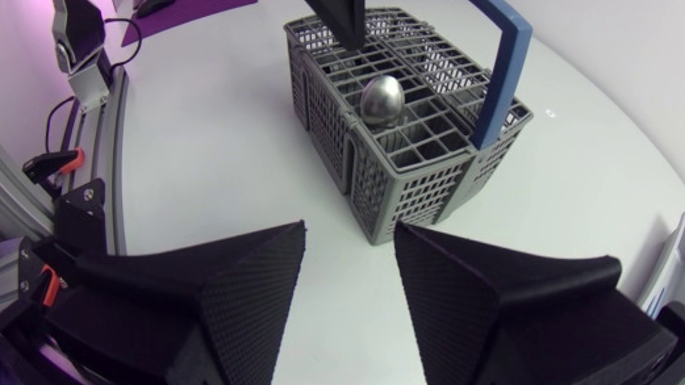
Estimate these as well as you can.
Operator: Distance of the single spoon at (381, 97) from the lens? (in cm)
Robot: 18.7 cm, roughly.
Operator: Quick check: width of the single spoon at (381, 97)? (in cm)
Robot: 2.8 cm wide.
